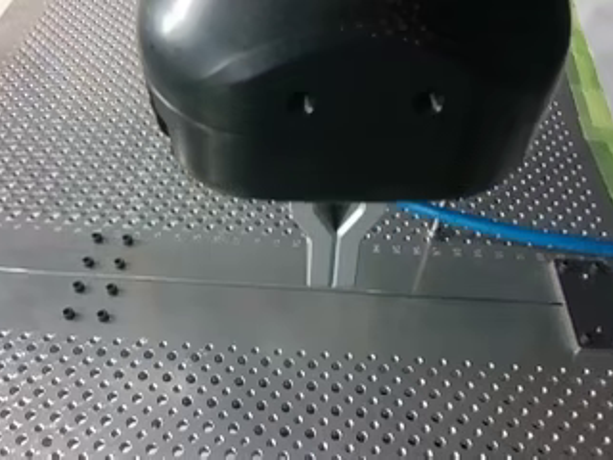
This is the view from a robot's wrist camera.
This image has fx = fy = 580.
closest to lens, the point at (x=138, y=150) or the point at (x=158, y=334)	point at (x=158, y=334)
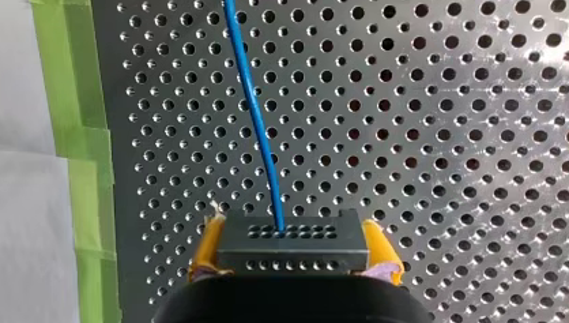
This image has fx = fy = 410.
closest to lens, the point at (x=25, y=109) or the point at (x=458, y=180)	point at (x=458, y=180)
